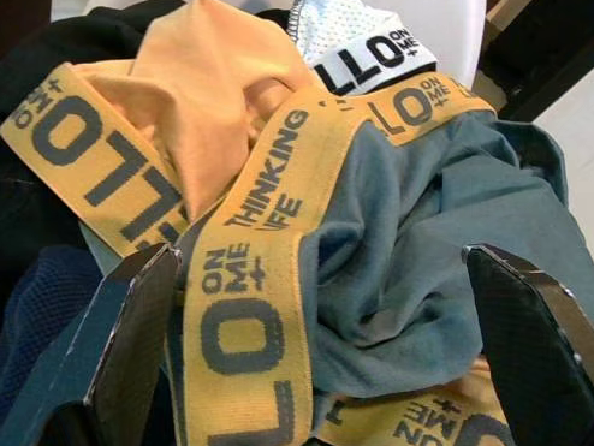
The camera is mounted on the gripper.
More than 5 cm between the camera and the point at <544, 305>? Reply YES or NO. YES.
Depth of the point at <578, 91> from the viewer? 93.3 cm.
Determine whether the point at <313, 337> is located at a distance greater than 30 cm from the camera. Reply YES or NO. NO.
